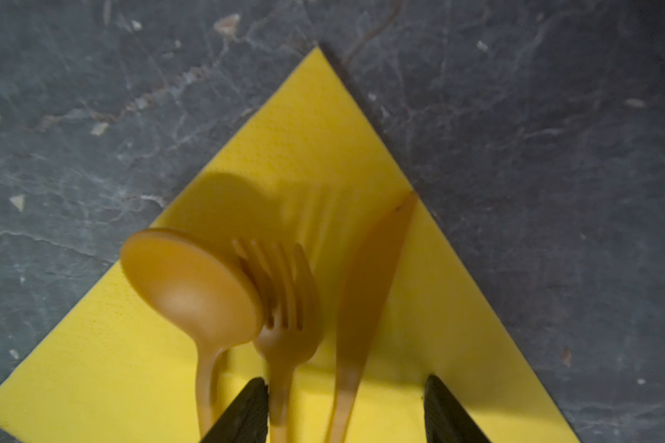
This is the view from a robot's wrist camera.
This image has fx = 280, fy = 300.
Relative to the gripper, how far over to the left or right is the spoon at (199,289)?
4.0cm left.
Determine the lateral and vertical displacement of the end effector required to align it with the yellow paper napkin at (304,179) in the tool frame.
1.0cm left, 6.7cm up.
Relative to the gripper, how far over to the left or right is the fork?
1.7cm left.
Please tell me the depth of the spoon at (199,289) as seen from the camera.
7.8cm.
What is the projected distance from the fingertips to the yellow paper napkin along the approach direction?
1.4cm.
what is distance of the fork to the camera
8.6cm.
